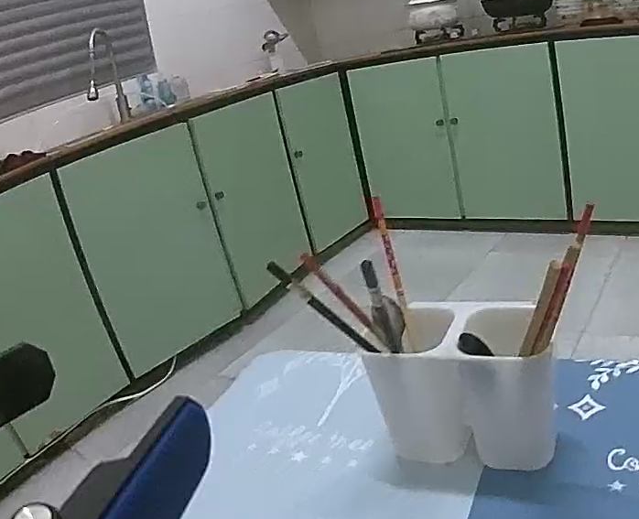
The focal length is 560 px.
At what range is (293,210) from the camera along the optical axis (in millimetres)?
2184

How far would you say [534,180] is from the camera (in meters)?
2.02

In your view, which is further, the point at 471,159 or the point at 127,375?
the point at 471,159

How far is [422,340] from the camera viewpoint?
45.3 centimetres

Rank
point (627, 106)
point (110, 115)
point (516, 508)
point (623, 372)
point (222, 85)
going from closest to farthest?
point (516, 508) < point (623, 372) < point (627, 106) < point (110, 115) < point (222, 85)

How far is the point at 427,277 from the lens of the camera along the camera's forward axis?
200.1cm

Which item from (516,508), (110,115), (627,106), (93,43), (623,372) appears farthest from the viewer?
(110,115)

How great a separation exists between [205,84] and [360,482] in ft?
7.59

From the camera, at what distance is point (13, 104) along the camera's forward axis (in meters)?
1.81

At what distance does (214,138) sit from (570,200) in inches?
51.95

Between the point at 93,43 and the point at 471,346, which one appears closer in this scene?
the point at 471,346

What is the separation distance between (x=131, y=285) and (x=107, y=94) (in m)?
0.90

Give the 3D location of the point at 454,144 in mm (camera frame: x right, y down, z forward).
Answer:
(534, -465, 2176)

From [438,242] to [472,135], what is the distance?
0.47m

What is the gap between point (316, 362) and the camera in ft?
2.15

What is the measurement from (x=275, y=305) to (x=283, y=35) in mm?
1393

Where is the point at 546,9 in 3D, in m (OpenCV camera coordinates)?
(0.874, -1.013, 1.956)

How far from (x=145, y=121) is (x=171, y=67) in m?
0.79

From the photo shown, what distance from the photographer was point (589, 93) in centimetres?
173.5

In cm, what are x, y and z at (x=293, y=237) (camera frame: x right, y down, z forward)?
(-10.2, -8.5, 218.9)

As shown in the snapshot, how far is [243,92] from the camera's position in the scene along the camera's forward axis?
1.95 m

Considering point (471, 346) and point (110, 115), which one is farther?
point (110, 115)

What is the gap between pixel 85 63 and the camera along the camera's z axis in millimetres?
2016
